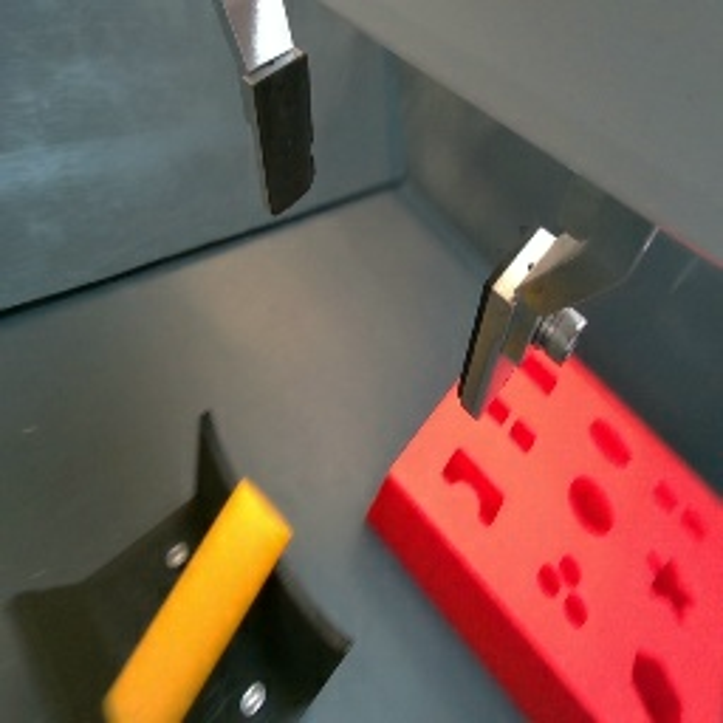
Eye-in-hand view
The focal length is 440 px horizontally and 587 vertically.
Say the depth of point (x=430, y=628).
300 millimeters
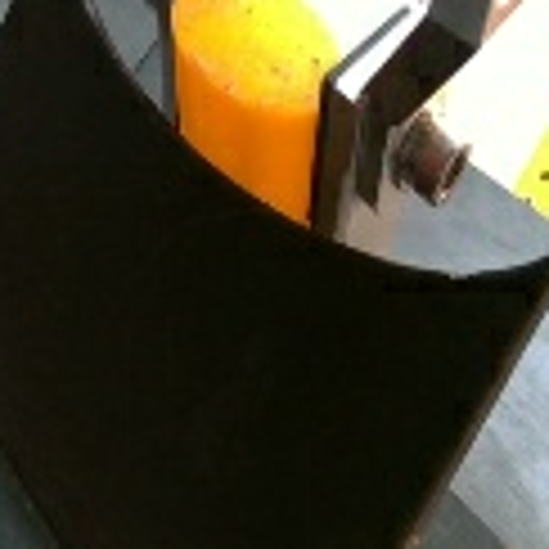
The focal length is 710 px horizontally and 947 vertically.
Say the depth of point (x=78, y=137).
137 millimeters
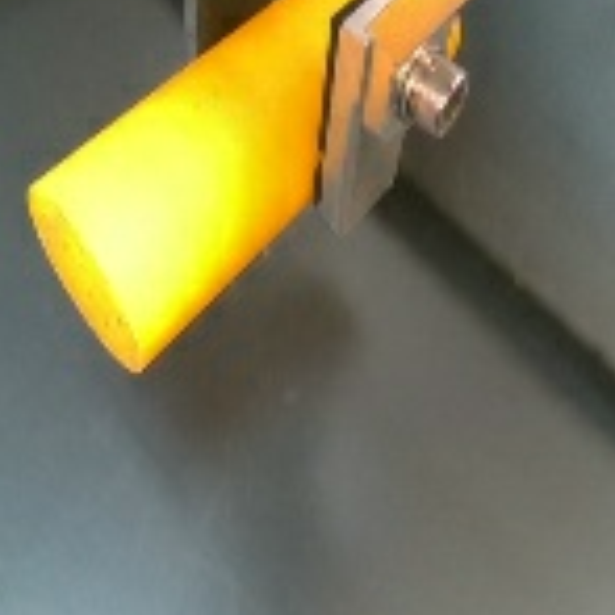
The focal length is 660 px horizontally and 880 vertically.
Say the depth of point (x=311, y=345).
187 millimeters
